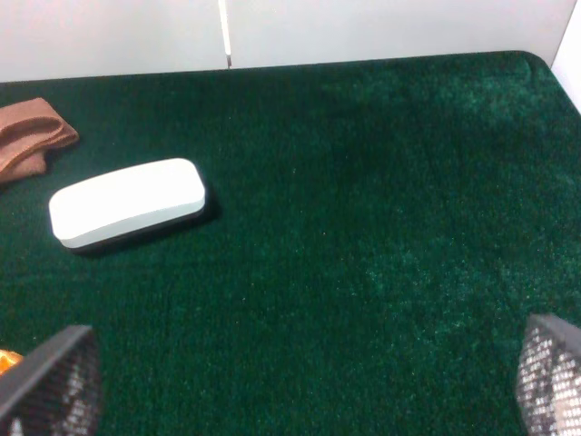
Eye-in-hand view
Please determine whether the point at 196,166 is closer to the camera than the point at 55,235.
no
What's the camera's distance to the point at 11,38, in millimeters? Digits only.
649
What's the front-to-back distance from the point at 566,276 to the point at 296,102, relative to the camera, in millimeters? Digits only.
160
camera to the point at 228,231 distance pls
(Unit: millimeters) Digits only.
495
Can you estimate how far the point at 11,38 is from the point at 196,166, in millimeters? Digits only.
296
